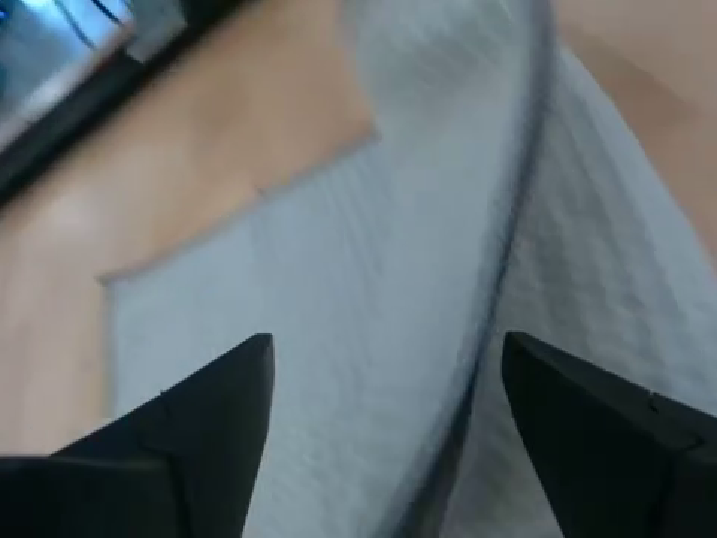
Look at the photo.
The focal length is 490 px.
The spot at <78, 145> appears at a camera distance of 40.5 centimeters.
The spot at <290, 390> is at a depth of 18.3 centimeters.
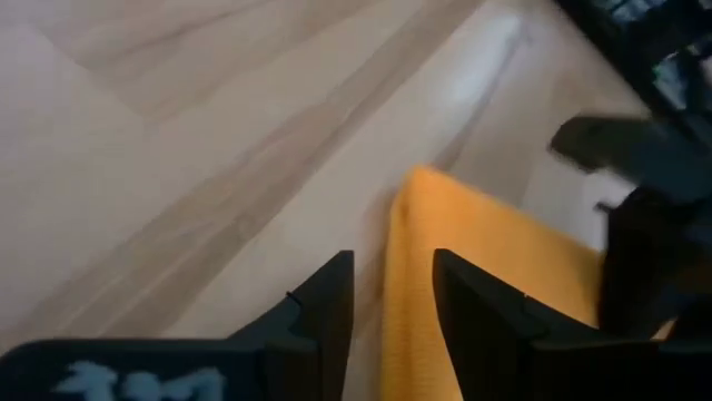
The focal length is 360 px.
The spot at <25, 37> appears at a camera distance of 10.5 centimeters.
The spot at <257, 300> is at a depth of 10.8 centimeters.
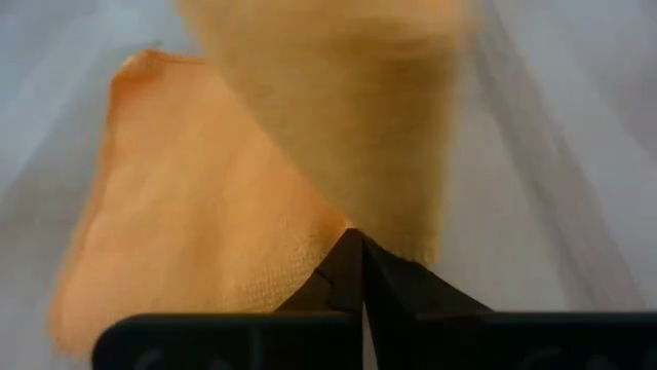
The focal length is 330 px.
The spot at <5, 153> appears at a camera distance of 18.2 centimeters.
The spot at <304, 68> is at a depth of 17.8 centimeters.
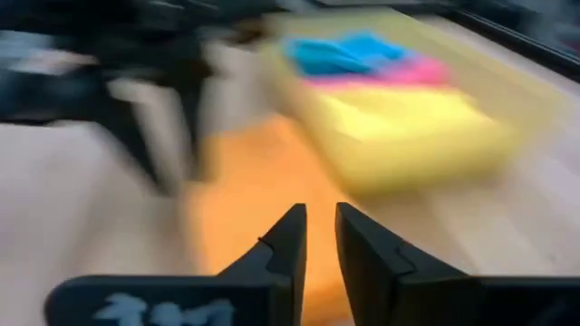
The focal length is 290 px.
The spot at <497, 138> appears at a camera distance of 23.9 centimeters.
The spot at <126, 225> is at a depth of 20.5 centimeters.
